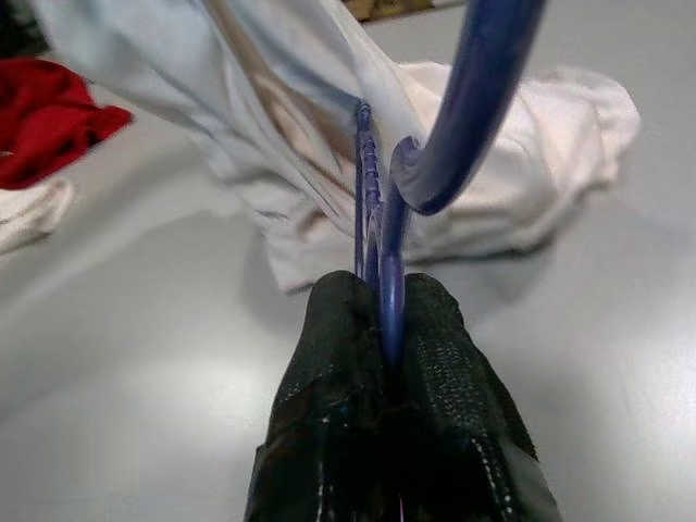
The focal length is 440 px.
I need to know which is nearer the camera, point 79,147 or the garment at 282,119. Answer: The garment at 282,119, it seems.
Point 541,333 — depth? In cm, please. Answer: The depth is 20.6 cm.
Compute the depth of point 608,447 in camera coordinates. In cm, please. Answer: Looks like 16.6 cm.
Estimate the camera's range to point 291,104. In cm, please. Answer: Approximately 20.0 cm.
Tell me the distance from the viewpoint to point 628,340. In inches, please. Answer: The depth is 7.6 in.
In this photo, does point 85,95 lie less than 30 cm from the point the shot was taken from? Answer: no
